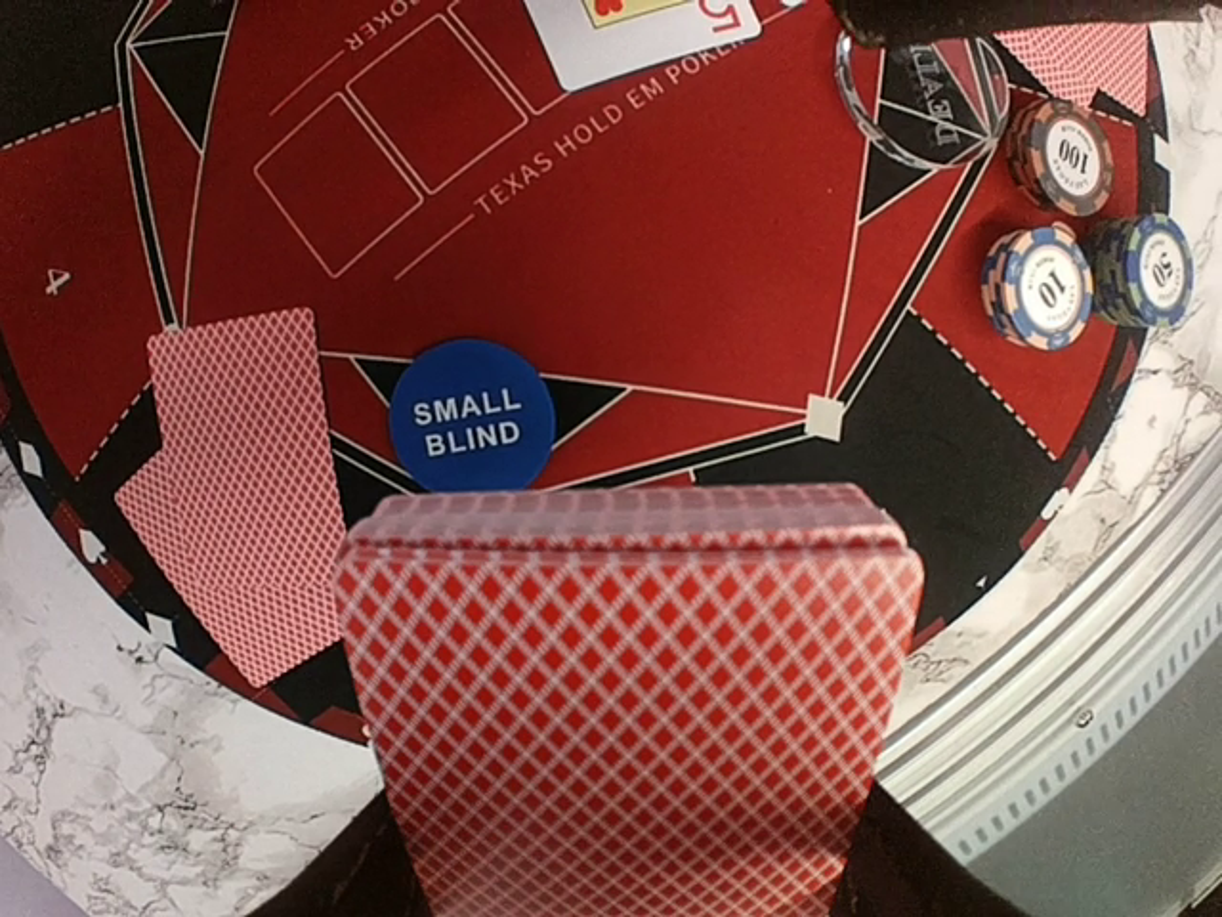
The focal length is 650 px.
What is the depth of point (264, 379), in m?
0.17
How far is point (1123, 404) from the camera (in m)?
0.20
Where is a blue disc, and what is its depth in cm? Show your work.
Position in the image: (472, 415)
Opposite edges: (390, 415), (554, 415)
Span in pixels = 554 - 390 = 164 px
Physical span ≈ 4.8 cm
Distance = focal length * physical span / span in pixels = 650 * 4.8 / 164 = 19.0 cm
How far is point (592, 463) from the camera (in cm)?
19.1
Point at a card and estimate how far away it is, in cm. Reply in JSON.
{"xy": [596, 39], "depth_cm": 15.7}
